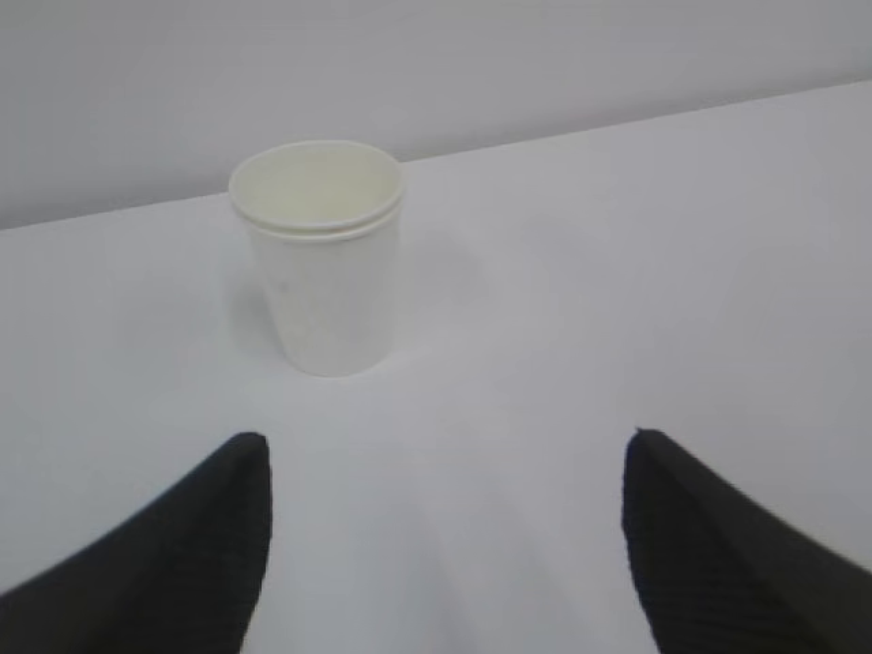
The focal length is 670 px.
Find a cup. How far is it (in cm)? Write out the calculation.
Position in the image: (316, 203)
Endpoints: (301, 143), (378, 361)
Size in pixels = √((378 - 301)² + (361 - 143)²) = 231 px
Actual size ≈ 10.3 cm
Depth = focal length · actual size / size in pixels = 670 · 10.3 / 231 = 29.9 cm
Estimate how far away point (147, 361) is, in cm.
31.4
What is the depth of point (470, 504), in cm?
24.9
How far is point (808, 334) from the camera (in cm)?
32.2
